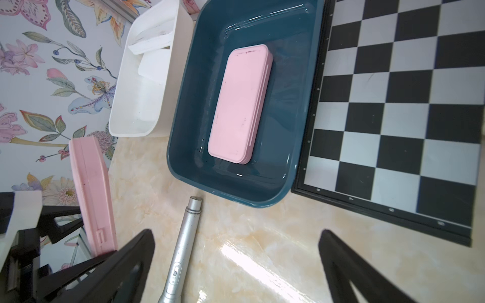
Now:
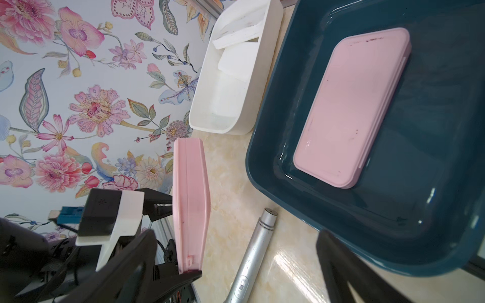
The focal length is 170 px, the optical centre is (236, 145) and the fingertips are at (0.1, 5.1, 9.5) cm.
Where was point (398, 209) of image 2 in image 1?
[276, 170]
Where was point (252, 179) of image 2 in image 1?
[172, 171]
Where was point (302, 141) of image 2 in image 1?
[212, 132]
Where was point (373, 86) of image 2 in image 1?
[251, 85]
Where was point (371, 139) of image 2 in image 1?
[255, 124]
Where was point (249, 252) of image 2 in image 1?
[179, 239]
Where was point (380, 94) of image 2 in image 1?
[255, 91]
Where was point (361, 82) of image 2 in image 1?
[244, 82]
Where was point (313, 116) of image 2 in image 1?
[218, 111]
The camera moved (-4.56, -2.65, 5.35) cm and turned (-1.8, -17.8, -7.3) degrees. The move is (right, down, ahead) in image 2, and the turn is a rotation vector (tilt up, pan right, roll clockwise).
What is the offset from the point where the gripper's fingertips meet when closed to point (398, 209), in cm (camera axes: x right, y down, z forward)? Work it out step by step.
In image 1: (276, 170)
Lens distortion: small
With the camera's turn undone = (276, 170) rotated by (1.8, 17.8, 7.3) degrees = (334, 177)
Parallax in x = 334 - 398 = -64 px
Pixels from centre = 334 - 236 = 98 px
Depth = (focal length * move right - pixels from centre * move ahead) / parallax = (170 * (-4.56) - 98 * 5.35) / (-64) = (-775.2 - 524.3) / (-64) = -1299.5 / (-64) = 20.3 cm
Right of the camera: about 19.4 cm
Down from the camera: about 7.2 cm
From the fingertips = (right, down, depth) - fingertips = (19.4, 7.2, 20.3) - (0.1, 5.1, 9.5) = (19.3, 2.1, 10.8) cm
Between the fingers? no
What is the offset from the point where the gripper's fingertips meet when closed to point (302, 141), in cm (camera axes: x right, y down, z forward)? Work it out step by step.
In image 1: (212, 132)
Lens distortion: small
With the camera's turn undone = (212, 132) rotated by (1.8, 17.8, 7.3) degrees = (267, 127)
Parallax in x = 267 - 302 = -35 px
Pixels from centre = 267 - 236 = 31 px
Depth = (focal length * move right - pixels from centre * move ahead) / parallax = (170 * (-4.56) - 31 * 5.35) / (-35) = (-775.2 - 165.85) / (-35) = -941.05 / (-35) = 26.9 cm
Right of the camera = (x - centre x) * depth / focal length = (302 - 236) * 26.9 / 170 = 10.4 cm
Down from the camera = (y - centre y) * depth / focal length = (141 - 145) * 26.9 / 170 = -0.6 cm
From the fingertips = (right, down, depth) - fingertips = (10.4, -0.6, 26.9) - (0.1, 5.1, 9.5) = (10.3, -5.7, 17.4) cm
Between the fingers? no
